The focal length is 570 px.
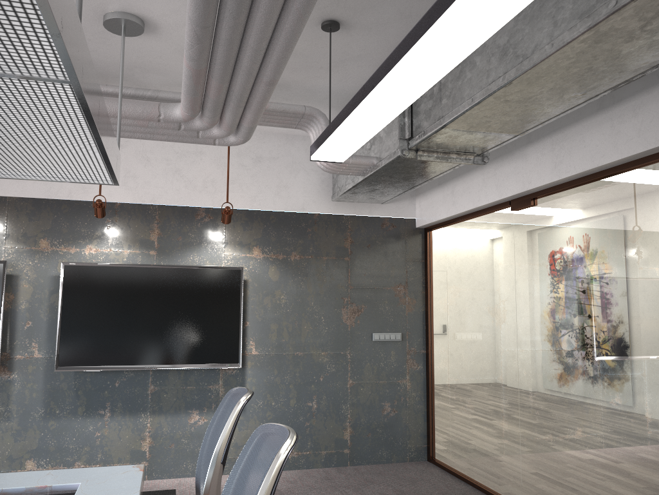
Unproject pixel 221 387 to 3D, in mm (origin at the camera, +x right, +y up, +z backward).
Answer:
(-1035, -1330, -5448)

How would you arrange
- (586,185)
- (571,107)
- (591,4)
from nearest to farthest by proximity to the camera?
(591,4)
(571,107)
(586,185)

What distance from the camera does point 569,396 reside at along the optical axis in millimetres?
3917

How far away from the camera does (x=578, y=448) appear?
382cm

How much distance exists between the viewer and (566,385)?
3.96m

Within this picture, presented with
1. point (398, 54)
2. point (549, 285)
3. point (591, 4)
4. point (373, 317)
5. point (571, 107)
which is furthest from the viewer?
point (373, 317)

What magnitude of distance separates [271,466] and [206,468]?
104cm

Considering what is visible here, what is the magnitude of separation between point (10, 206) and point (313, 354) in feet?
10.2

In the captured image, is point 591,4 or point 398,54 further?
point 591,4

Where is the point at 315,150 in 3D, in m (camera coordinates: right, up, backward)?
(-0.09, 0.58, -3.40)

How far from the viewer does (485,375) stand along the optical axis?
4961 mm

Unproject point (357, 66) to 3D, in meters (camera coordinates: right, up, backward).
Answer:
(0.21, 1.35, -4.27)

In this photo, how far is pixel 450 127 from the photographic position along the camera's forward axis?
140 inches

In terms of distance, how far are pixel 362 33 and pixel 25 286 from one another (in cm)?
366

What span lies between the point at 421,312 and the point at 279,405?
5.80ft

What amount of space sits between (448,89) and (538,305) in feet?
5.94

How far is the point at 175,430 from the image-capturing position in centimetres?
530

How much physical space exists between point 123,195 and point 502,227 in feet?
11.4

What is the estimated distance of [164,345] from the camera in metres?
5.23

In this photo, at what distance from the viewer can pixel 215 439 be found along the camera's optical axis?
2526 mm

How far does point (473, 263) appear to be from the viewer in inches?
205

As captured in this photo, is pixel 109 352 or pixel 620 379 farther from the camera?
pixel 109 352

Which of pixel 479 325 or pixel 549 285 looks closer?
pixel 549 285
